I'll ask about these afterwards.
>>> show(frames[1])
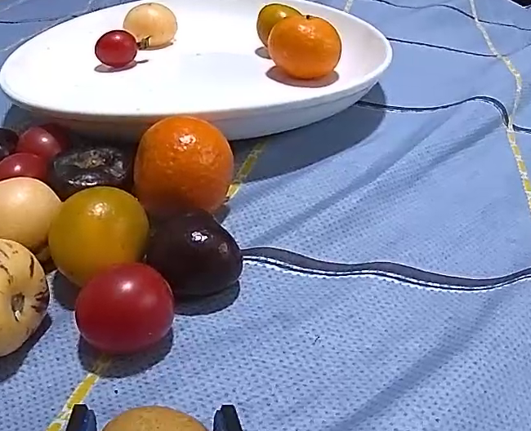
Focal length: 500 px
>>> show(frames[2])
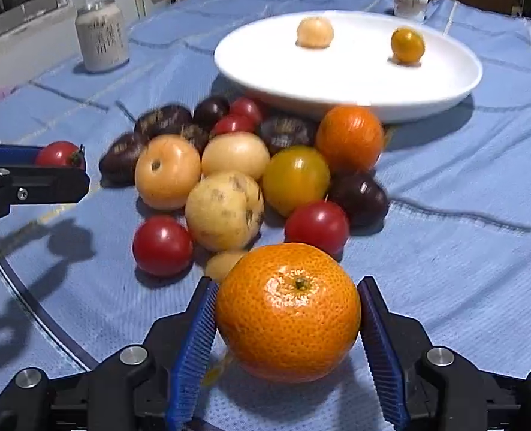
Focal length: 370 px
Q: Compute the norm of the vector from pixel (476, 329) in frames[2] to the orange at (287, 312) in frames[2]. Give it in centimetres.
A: about 9.8 centimeters
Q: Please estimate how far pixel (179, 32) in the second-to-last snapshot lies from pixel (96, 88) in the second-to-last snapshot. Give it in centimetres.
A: about 11.5 centimeters
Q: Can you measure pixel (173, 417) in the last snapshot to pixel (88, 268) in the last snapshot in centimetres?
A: about 14.7 centimeters
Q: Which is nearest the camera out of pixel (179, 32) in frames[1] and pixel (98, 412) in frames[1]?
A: pixel (98, 412) in frames[1]
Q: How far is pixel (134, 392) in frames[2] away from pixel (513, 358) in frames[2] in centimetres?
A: about 14.8 centimeters
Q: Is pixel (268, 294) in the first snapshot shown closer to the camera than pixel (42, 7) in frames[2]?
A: yes
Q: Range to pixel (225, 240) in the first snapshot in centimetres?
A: about 17.2 centimeters
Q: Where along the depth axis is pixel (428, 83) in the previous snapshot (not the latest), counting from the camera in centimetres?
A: about 35.5 centimeters
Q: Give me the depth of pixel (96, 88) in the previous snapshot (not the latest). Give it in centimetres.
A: about 31.8 centimeters
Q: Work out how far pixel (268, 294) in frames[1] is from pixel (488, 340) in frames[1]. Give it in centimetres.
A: about 8.2 centimeters
